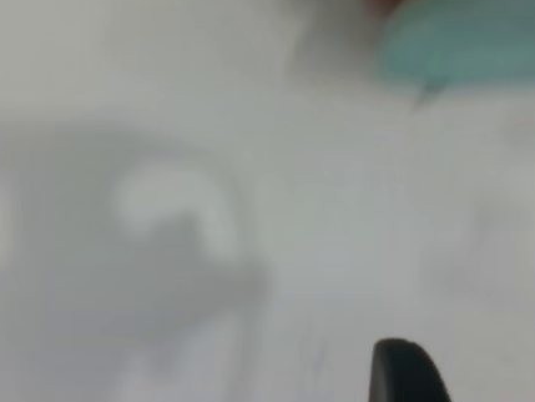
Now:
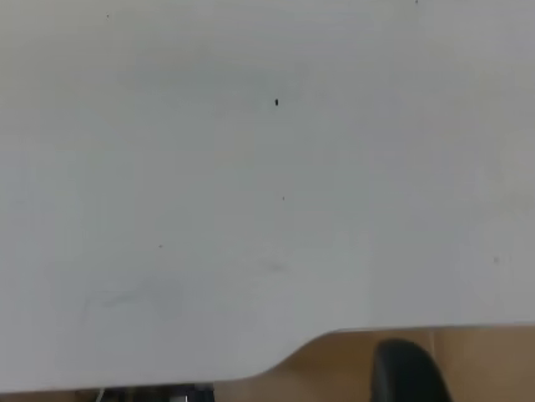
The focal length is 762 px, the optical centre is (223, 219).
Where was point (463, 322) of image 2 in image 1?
out of view
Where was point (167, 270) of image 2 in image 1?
out of view
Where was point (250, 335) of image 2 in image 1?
out of view
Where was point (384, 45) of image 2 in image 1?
[437, 295]
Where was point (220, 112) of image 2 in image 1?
[254, 376]
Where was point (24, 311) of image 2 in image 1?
out of view
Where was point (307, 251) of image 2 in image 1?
out of view
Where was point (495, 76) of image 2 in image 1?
out of view
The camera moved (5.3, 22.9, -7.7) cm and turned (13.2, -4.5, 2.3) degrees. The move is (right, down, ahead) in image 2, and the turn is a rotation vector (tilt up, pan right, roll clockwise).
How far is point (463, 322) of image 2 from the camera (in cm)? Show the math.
In image 1: out of view, so can't triangulate
Depth by eye ≈ 42.5 cm
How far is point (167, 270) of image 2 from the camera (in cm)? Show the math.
In image 1: out of view, so can't triangulate
Depth by eye ≈ 42.1 cm
